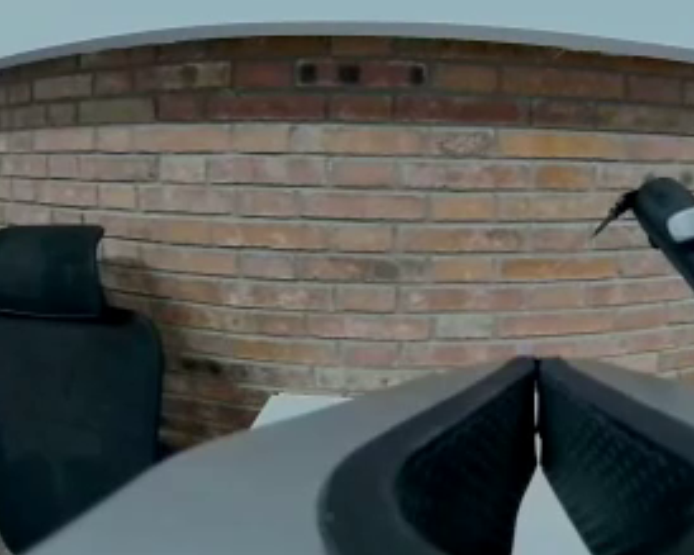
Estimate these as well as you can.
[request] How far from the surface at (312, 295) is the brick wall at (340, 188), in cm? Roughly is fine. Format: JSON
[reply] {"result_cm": 21}
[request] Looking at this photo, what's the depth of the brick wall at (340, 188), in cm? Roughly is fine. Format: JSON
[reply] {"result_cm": 70}
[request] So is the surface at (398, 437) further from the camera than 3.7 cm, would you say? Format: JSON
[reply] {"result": true}
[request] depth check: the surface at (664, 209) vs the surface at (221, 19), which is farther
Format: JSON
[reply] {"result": "surface at (221, 19)"}
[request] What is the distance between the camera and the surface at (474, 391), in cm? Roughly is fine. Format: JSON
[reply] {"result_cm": 9}
